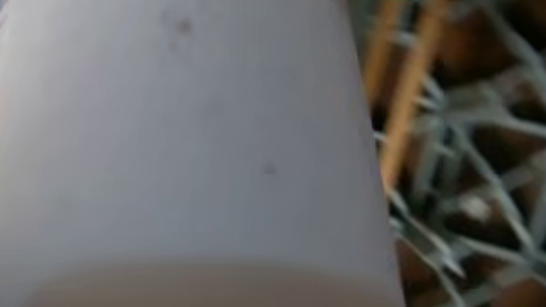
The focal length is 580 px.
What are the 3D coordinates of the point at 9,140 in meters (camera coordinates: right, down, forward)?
(-0.034, -0.002, 0.071)

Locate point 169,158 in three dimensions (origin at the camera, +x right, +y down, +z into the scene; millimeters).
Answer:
(-12, 1, 66)

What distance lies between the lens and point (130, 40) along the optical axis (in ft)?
0.24

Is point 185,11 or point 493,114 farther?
point 493,114

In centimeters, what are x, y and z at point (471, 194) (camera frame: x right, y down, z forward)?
(8.3, 1.8, 27.6)

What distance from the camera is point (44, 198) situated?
0.06m

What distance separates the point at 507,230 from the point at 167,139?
239 mm

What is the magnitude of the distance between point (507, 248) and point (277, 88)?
22.9cm

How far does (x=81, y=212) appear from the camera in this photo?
6.2 cm

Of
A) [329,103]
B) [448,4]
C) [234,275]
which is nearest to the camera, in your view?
[234,275]

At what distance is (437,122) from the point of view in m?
0.28

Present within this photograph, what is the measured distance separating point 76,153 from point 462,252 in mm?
242

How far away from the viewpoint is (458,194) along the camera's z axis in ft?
0.91

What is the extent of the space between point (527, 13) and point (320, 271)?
24.6 cm

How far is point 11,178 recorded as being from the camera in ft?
0.22

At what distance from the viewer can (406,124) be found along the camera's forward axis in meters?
0.27

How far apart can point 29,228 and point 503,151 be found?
0.25 metres

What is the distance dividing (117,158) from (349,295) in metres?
0.03

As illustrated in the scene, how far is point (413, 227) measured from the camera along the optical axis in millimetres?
281

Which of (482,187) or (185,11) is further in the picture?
(482,187)

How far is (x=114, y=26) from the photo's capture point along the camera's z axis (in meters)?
0.07

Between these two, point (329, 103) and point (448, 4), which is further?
point (448, 4)

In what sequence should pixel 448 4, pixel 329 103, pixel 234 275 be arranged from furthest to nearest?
1. pixel 448 4
2. pixel 329 103
3. pixel 234 275
